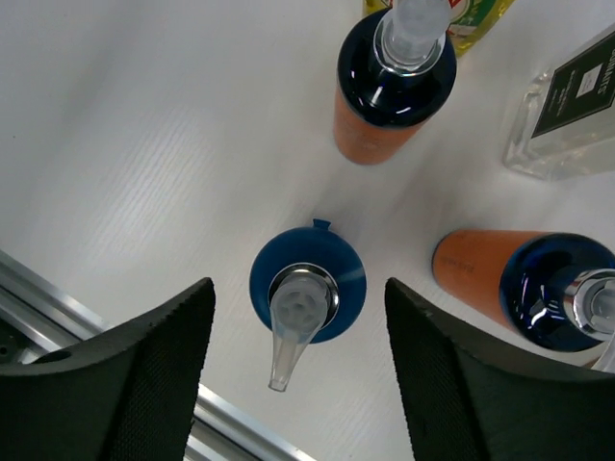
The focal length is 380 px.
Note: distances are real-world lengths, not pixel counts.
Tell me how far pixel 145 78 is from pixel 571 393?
0.348 m

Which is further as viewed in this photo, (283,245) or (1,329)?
(1,329)

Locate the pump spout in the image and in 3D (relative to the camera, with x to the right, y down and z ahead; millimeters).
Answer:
[286, 360], at (-7, 46, 132)

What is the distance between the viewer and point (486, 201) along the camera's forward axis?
0.300m

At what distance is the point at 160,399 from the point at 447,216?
26.2 centimetres

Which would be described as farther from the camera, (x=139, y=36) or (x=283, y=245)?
(x=139, y=36)

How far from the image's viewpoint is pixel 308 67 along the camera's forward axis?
30.6 centimetres

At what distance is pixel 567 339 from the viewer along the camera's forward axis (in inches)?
6.50

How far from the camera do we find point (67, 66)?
0.318 m

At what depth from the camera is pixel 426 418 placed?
100mm

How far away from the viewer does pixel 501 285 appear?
0.178 m

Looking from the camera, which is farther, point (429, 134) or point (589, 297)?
point (429, 134)

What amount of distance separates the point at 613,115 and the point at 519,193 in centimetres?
12.4

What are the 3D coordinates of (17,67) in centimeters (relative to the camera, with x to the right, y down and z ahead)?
(-24.8, -13.9, 32.0)

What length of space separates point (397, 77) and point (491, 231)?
13.5 centimetres

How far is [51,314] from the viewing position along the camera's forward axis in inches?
12.86

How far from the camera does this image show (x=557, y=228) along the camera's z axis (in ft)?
0.976

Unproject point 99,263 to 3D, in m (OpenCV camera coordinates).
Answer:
(-0.177, 0.028, 0.319)
